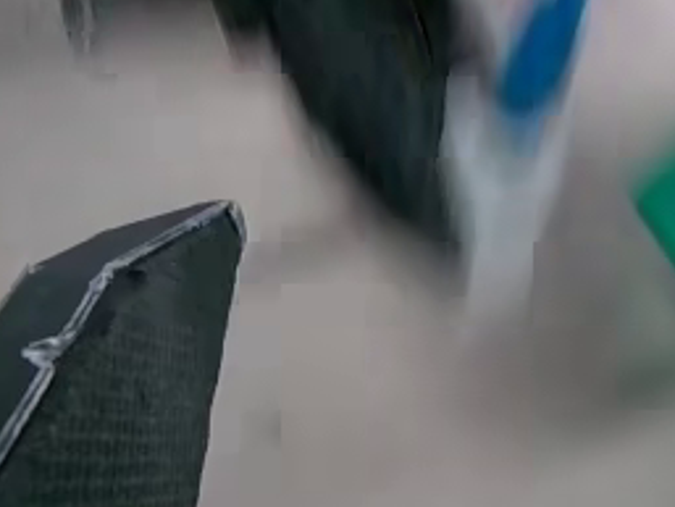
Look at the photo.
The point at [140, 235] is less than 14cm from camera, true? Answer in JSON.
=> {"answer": true}
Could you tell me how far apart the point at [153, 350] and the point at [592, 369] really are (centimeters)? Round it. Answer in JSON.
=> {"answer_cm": 20}
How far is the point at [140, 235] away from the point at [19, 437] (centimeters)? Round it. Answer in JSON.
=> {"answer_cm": 3}
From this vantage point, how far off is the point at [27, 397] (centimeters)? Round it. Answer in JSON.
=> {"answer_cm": 7}
